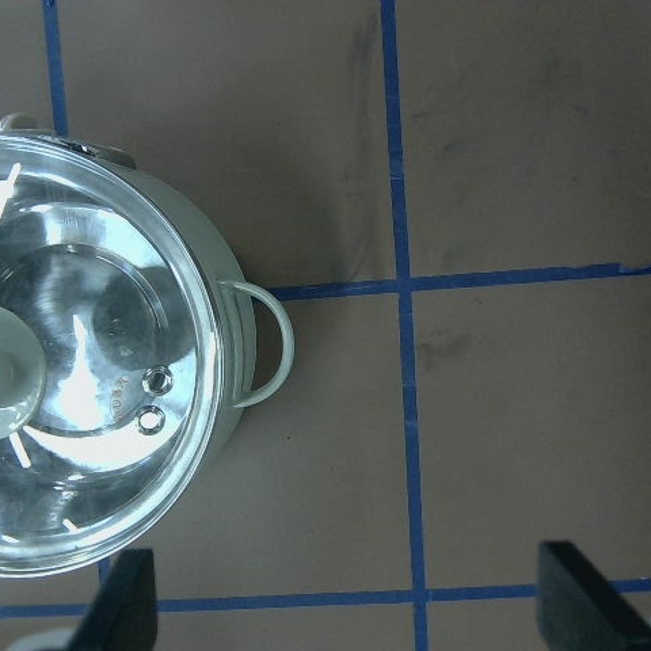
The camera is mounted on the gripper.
Along the approach direction, how far must the gripper still advance to reach the lid at <40, 353>?
About 155mm
How far is the lid at <40, 353> displaced sideways from the gripper fingers?
Left: 139mm
Would the jaws have to travel up or down in the wrist-cam image to be aimed directly at the lid at <40, 353>?
Up
